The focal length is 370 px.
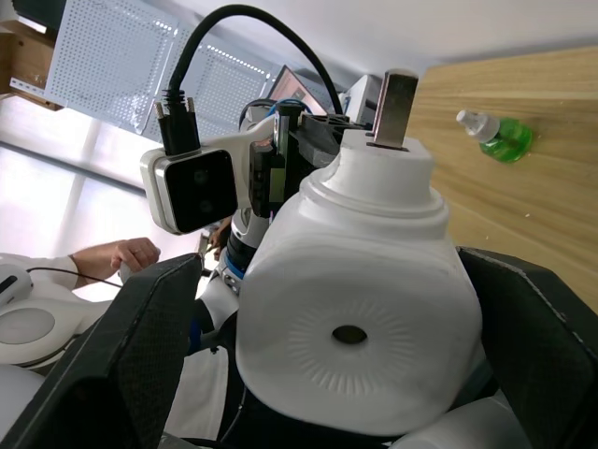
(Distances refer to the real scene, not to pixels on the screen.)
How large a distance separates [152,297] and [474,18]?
535mm

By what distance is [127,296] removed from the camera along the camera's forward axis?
7.2cm

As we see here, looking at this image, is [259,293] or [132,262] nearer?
[259,293]

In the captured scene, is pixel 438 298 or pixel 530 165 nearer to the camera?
pixel 438 298

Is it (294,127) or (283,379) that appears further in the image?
(294,127)

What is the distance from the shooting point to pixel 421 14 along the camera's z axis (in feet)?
1.702

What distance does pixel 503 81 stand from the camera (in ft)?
1.431

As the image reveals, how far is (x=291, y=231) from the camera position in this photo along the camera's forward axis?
81 mm

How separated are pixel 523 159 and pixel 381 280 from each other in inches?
14.11

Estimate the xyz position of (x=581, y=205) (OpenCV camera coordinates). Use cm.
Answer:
(22.2, -1.6, 28.1)

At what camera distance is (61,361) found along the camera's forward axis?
60 millimetres

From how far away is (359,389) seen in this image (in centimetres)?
9.2

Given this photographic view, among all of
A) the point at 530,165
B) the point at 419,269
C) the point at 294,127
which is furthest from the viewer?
the point at 530,165

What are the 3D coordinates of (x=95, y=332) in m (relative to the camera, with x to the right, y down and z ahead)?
(-0.035, 0.019, 0.063)

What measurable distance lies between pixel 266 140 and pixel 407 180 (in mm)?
146

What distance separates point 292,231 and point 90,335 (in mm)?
43

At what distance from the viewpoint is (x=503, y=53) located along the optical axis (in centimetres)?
49.8

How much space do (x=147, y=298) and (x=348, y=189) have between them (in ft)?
0.154

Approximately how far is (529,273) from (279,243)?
2.09 inches

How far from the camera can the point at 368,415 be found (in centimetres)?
9.2

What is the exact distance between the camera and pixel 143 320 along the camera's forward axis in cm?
6.7

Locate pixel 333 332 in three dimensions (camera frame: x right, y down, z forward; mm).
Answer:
(8, 25, 87)

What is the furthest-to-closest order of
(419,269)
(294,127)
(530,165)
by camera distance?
1. (530,165)
2. (294,127)
3. (419,269)
